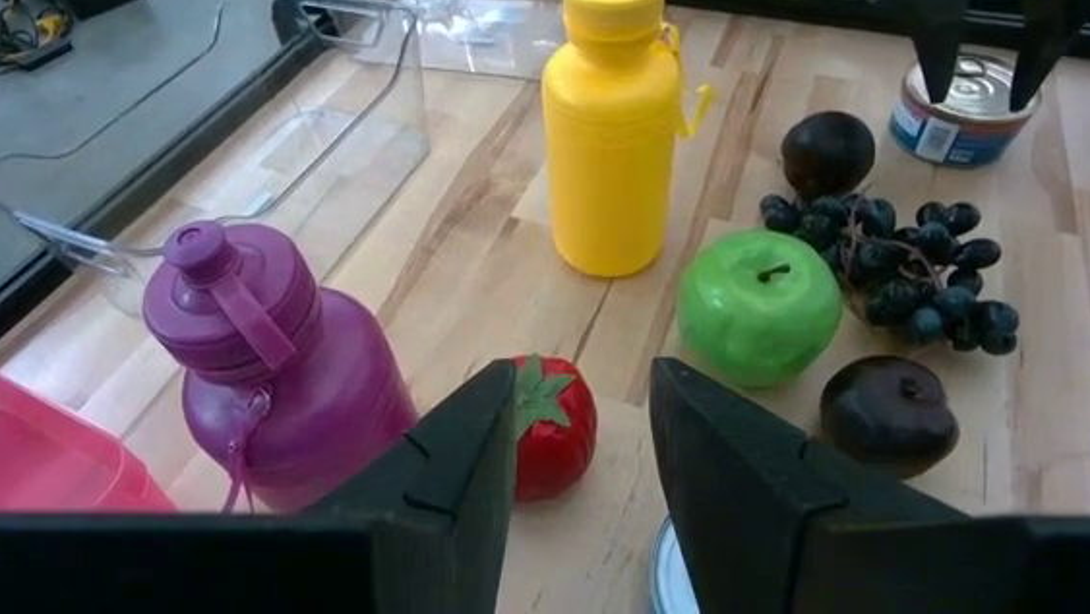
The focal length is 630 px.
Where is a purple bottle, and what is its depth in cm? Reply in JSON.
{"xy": [273, 372], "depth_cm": 18.4}
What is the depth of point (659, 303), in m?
0.388
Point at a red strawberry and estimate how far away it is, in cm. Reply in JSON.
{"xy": [550, 425], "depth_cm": 27.5}
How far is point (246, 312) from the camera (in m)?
0.168
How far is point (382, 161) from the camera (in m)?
0.498
